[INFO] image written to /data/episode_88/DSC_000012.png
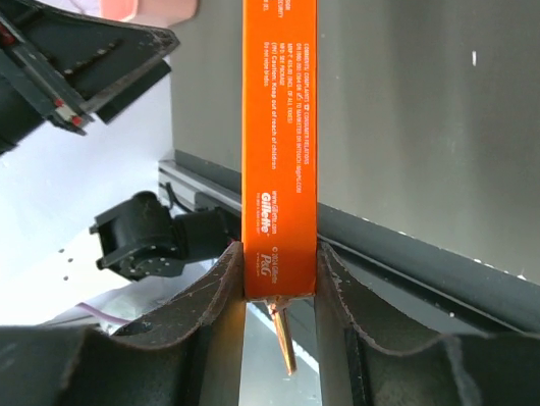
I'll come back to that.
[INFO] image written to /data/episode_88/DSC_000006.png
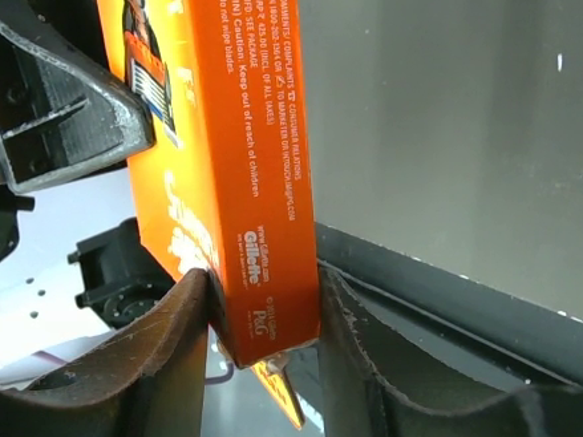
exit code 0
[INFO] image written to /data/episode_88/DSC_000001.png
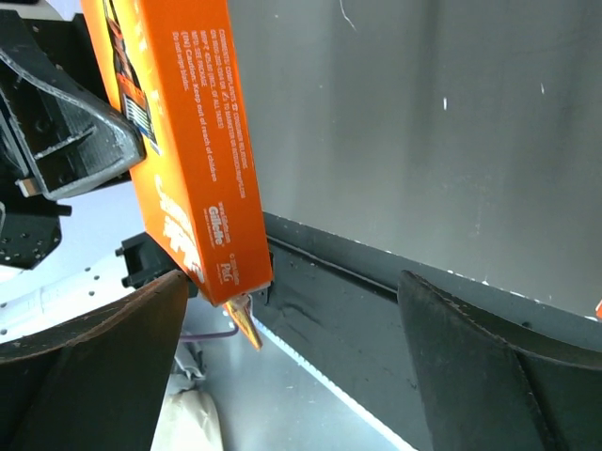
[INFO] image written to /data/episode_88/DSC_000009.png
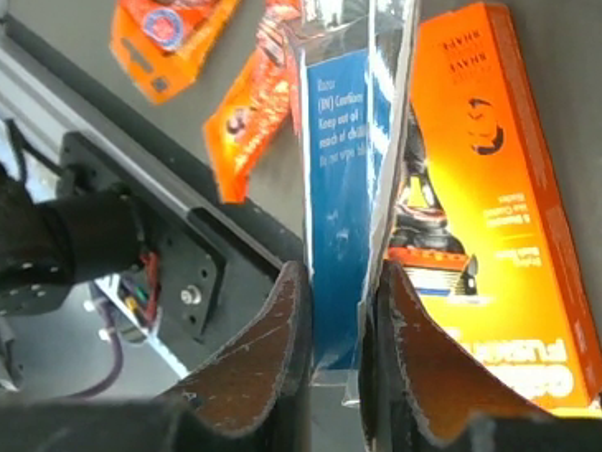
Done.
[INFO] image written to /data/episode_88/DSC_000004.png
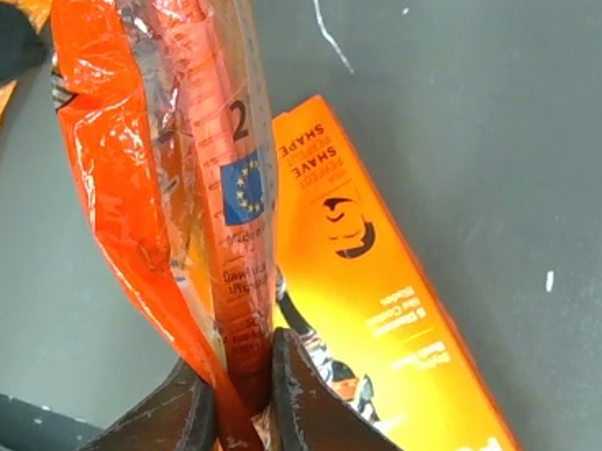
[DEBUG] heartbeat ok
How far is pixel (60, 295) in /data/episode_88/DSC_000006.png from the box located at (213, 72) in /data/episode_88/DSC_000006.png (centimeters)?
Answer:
38.8 cm
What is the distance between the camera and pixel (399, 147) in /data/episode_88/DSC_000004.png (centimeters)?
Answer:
26.9 cm
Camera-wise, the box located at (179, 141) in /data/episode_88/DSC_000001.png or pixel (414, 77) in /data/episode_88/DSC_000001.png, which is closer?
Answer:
the box located at (179, 141) in /data/episode_88/DSC_000001.png
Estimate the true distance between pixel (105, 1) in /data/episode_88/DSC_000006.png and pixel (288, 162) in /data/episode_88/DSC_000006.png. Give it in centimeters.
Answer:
10.5 cm
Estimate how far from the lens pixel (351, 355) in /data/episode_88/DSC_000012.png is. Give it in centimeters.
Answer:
6.1 cm
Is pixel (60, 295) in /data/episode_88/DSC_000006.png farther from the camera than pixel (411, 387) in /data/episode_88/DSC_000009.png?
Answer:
yes
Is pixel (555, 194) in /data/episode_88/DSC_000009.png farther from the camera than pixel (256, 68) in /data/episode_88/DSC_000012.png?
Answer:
yes
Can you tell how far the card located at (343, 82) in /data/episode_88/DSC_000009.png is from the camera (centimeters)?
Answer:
11.1 cm
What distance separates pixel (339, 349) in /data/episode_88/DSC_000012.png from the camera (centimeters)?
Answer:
7.4 cm
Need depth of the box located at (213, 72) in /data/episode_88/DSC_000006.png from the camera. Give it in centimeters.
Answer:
10.9 cm
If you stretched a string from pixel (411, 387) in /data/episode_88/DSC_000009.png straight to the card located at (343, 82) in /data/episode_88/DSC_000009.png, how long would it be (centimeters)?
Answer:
5.5 cm
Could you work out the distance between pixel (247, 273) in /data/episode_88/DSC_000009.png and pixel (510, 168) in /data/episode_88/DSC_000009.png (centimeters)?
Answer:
21.2 cm
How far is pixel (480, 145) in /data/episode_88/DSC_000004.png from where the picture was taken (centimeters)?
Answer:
26.2 cm
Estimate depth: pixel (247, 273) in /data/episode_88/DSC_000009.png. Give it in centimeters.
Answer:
42.9 cm
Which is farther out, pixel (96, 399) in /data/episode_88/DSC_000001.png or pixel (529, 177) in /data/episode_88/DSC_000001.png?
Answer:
pixel (529, 177) in /data/episode_88/DSC_000001.png
